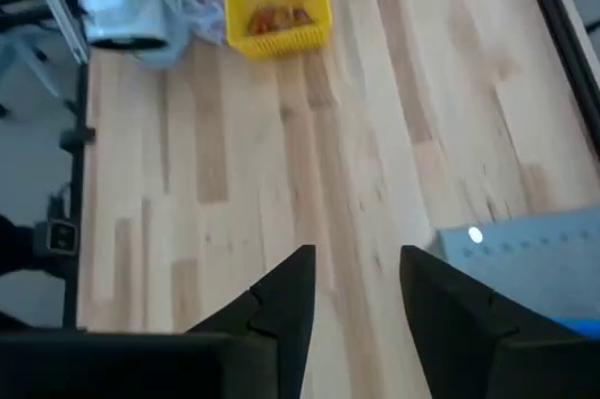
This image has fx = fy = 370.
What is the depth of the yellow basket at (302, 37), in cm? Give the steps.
Physical size ≈ 15.5 cm
Opposite edges: (227, 24), (330, 24)
Apparent size = 330 − 227 = 103 px
Depth = focal length × physical size / apparent size = 370 × 15.5 / 103 = 55.7 cm
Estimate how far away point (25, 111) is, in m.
1.696
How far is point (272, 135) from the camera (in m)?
0.541
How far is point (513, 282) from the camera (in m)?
0.300
